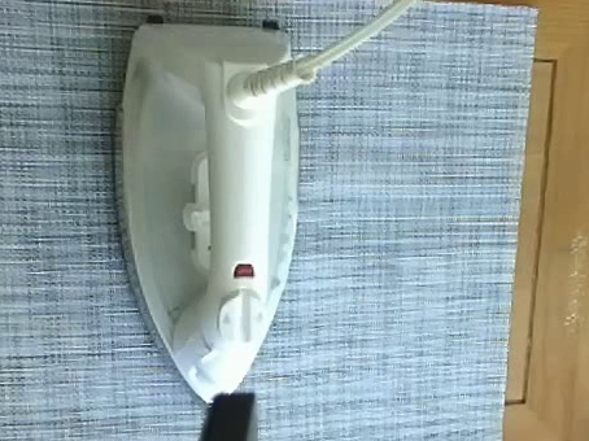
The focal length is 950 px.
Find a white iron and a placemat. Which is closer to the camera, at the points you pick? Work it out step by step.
White iron: pixel (210, 139), depth ≈ 50.9 cm
Placemat: pixel (26, 394), depth ≈ 62.2 cm
Depths: 50.9 < 62.2
Closer: white iron
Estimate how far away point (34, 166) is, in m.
0.588
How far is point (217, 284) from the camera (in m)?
0.531
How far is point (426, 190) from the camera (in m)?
0.663
